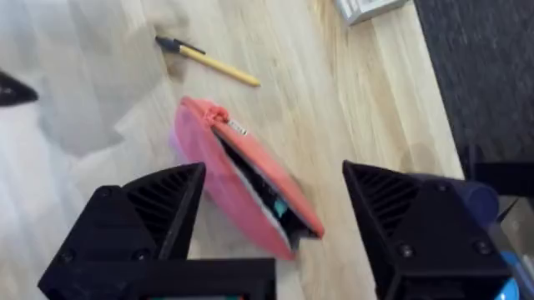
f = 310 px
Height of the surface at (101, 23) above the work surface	0 cm
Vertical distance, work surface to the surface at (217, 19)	0 cm
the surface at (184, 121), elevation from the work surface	6 cm
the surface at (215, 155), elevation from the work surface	9 cm
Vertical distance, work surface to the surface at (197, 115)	8 cm
